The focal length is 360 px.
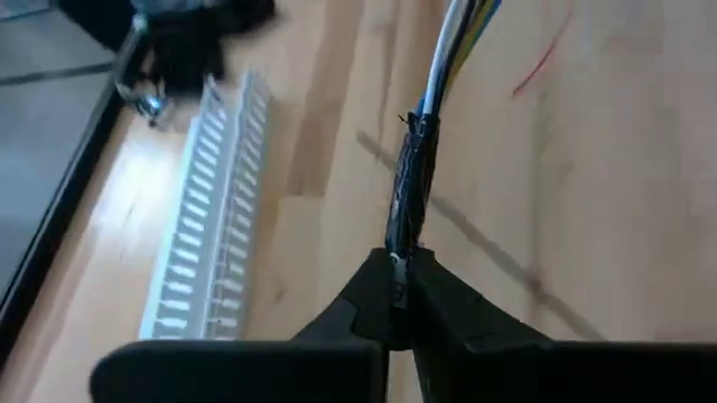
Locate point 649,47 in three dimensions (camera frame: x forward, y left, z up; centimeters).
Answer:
(27.4, -21.9, 12.0)

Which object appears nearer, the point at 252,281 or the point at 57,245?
the point at 252,281

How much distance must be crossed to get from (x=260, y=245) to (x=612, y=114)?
0.301m

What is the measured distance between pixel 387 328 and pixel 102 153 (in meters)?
0.509

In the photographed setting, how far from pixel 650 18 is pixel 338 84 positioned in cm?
26.3

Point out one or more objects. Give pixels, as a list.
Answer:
- cables [409, 191]

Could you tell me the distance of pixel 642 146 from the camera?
9.85 inches

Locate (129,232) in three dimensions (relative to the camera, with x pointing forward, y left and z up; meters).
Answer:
(0.381, 0.245, -0.029)

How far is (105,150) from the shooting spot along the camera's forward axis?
445mm

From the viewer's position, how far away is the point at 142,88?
1.399 feet

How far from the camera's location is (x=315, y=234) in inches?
12.29

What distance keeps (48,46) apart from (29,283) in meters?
2.408

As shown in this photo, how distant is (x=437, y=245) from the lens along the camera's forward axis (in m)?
0.272

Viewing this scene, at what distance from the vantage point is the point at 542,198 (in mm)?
259

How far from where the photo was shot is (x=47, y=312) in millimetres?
373

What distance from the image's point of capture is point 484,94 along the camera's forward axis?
1.001ft

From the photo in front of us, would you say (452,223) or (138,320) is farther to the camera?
(138,320)

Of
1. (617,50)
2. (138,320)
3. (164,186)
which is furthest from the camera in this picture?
(164,186)
